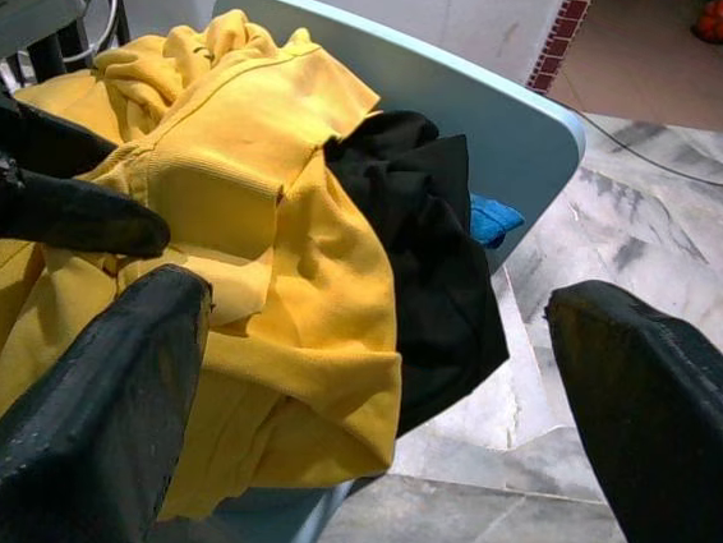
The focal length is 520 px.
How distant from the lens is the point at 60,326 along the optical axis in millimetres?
212

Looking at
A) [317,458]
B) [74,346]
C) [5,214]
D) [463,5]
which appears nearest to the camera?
[74,346]

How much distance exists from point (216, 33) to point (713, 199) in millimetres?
1473

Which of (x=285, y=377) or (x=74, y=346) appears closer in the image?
(x=74, y=346)

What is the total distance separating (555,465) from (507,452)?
8.0 cm

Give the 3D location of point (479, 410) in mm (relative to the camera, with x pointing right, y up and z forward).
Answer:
(207, -245, 914)

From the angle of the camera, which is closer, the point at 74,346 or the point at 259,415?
the point at 74,346

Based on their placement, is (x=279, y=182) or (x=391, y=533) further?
(x=391, y=533)

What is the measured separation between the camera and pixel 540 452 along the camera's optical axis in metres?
0.881

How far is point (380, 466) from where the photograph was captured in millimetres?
269

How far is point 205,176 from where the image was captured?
0.232 meters

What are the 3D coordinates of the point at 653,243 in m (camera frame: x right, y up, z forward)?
(0.698, 0.067, 1.263)

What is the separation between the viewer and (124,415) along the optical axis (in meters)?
0.063

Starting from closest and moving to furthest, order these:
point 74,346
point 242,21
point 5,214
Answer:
point 74,346 → point 5,214 → point 242,21

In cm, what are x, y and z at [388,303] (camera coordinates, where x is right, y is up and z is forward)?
(1.4, -1.6, 26.1)

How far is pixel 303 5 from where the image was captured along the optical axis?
0.446 m

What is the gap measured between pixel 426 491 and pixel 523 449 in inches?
7.53

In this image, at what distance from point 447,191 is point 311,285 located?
0.391 feet

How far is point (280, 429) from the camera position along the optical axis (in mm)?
257

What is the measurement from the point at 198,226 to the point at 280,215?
0.040m

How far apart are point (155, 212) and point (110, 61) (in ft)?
0.620

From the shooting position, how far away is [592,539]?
80.2 cm

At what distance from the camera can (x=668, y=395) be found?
6.9 centimetres
